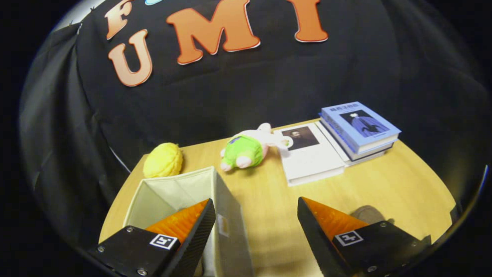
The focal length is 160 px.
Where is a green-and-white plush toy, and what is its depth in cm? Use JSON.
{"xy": [243, 155], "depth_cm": 42.7}
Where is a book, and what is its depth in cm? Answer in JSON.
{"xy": [311, 161], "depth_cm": 42.9}
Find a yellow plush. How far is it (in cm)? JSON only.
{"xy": [163, 162], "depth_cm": 49.4}
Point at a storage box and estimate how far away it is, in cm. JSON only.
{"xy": [165, 193], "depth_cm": 31.6}
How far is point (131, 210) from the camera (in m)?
0.209
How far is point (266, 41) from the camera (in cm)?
58.1
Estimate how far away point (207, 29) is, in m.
0.529
